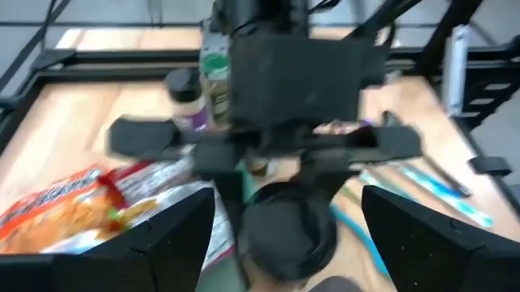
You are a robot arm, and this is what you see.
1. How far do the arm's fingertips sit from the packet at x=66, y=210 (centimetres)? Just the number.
23.5
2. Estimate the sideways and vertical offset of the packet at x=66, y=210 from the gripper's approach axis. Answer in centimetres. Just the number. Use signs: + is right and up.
(-19.1, -8.0)
